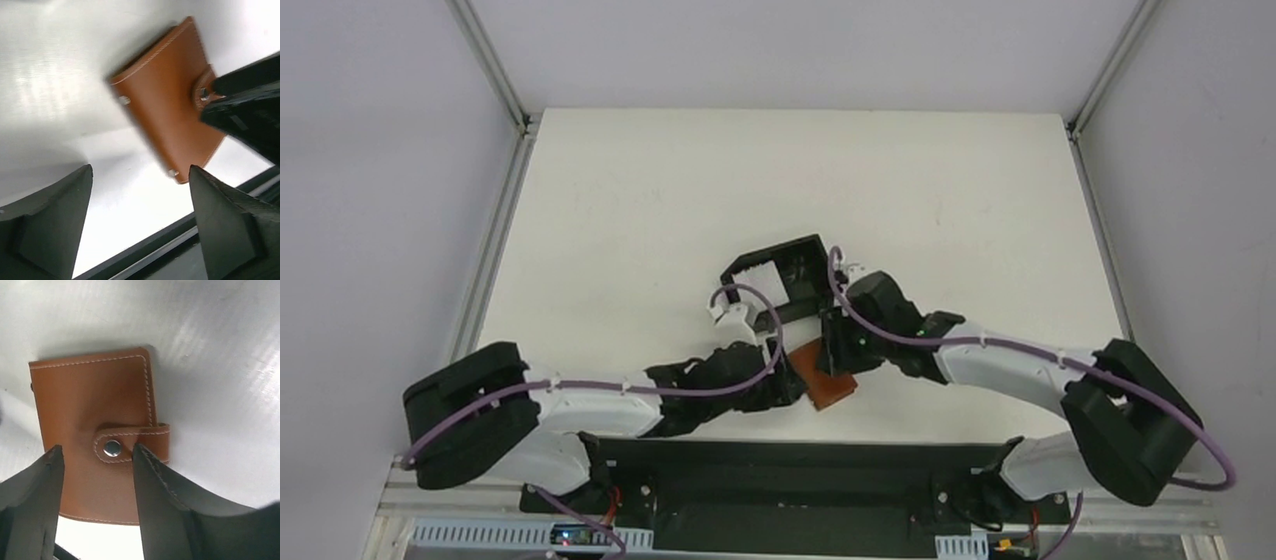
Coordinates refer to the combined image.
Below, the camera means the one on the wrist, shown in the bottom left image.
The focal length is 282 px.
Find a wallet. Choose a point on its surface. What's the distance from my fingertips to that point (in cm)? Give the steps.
Where the fingertips would meet: pixel (98, 445), depth ≈ 14.9 cm
Wallet: pixel (86, 411), depth ≈ 16.4 cm
Ahead = object depth − fingertip depth = 16.4 − 14.9 = 1.5 cm
Right of the fingertips ≈ -0.7 cm
Down from the fingertips ≈ -1.8 cm
Straight-line distance = √(ahead² + right² + down²) = √(1.5² + (-0.7)² + (-1.8)²) = 2.4 cm
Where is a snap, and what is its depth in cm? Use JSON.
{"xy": [112, 449], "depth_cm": 16.1}
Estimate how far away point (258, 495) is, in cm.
15.4
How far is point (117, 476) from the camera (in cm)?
16.6
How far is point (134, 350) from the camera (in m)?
0.15
